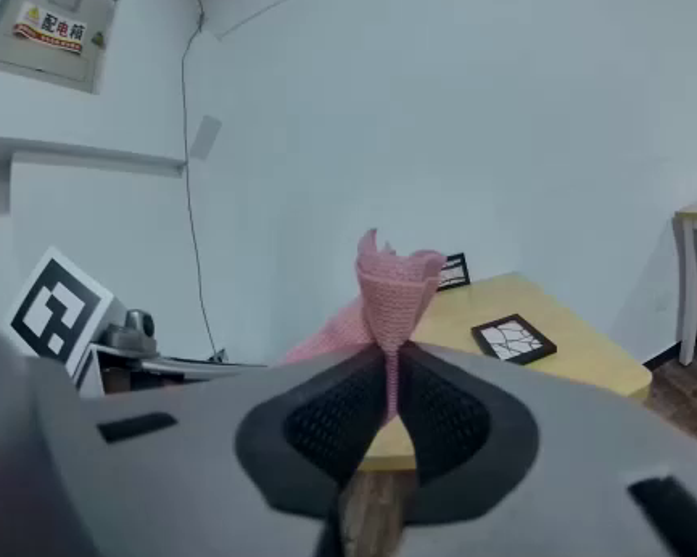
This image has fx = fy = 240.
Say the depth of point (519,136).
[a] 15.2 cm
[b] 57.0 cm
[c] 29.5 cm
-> b
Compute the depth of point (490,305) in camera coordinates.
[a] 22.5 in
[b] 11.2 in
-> a
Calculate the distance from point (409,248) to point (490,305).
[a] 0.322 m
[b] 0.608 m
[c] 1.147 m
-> a
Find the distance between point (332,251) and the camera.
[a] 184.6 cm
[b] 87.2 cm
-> b
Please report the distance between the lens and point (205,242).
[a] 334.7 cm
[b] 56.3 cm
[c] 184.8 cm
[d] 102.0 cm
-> d
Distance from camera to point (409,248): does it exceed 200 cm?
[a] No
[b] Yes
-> a
